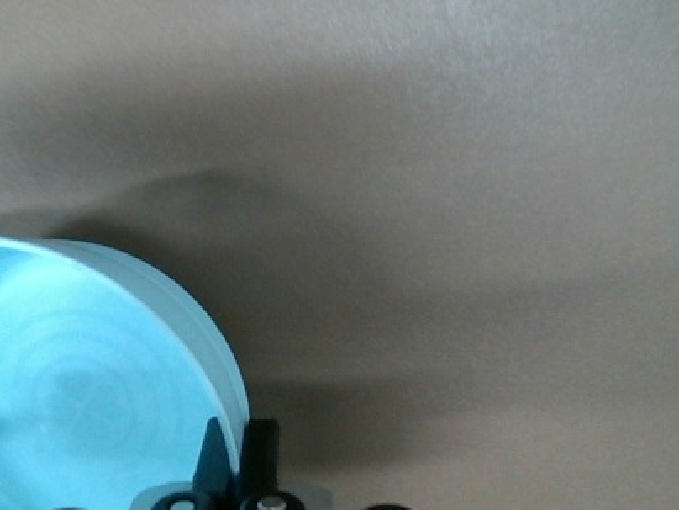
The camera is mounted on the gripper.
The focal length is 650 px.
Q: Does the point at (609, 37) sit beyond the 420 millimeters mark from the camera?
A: no
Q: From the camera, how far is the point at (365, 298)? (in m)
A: 0.186 meters
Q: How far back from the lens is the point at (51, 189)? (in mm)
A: 176 millimeters
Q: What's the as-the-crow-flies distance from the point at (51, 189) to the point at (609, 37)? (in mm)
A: 155 millimeters
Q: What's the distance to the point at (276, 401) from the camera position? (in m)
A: 0.193 meters
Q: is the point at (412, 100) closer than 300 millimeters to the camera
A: yes
